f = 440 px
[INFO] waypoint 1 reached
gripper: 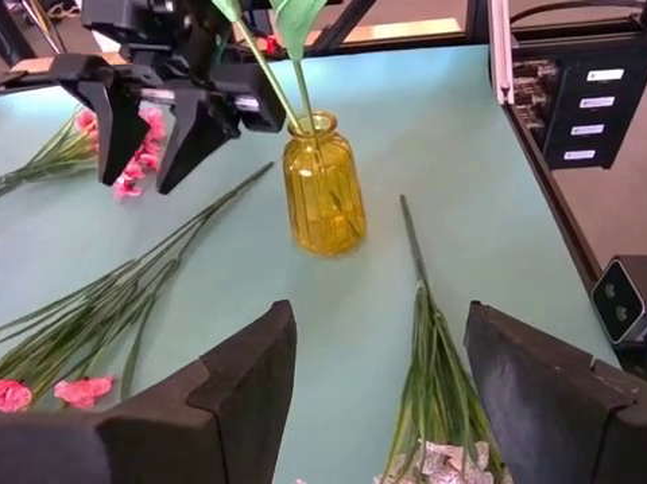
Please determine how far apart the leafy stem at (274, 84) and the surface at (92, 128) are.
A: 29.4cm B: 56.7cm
A
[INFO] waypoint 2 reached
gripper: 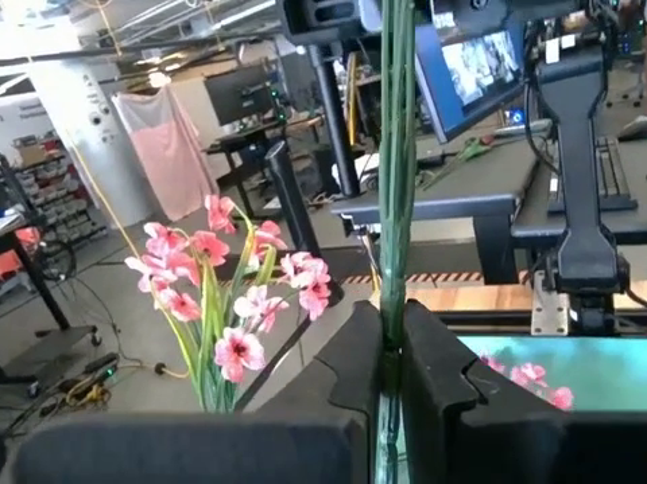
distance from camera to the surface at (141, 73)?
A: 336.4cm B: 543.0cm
B
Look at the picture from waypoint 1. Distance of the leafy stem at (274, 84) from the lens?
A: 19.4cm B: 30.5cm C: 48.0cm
B
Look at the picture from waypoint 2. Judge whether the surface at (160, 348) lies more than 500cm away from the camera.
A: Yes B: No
B
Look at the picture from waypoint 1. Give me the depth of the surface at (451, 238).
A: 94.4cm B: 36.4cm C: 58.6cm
B
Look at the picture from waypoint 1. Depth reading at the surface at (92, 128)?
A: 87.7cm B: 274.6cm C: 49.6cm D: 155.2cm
C
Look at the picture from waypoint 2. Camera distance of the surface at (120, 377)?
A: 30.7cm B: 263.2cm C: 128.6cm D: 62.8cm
B
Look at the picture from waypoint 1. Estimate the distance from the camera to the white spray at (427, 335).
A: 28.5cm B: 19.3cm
A
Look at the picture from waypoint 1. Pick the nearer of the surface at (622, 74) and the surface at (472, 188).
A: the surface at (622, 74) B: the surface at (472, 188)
B
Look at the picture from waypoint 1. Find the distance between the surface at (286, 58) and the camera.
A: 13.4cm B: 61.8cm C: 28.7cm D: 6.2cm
B
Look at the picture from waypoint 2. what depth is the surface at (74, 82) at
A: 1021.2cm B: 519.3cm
B
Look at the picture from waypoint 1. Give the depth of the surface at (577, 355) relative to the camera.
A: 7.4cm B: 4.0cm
A
